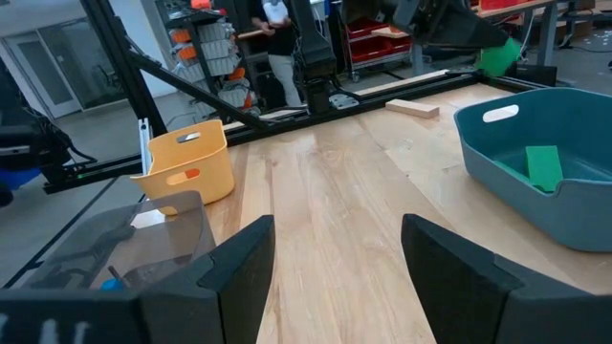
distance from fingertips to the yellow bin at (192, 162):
362 mm
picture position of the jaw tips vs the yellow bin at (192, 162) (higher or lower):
lower
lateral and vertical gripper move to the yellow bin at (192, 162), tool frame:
left 170 mm and down 81 mm
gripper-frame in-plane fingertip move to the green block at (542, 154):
right 260 mm and down 47 mm
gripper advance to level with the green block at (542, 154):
241 mm
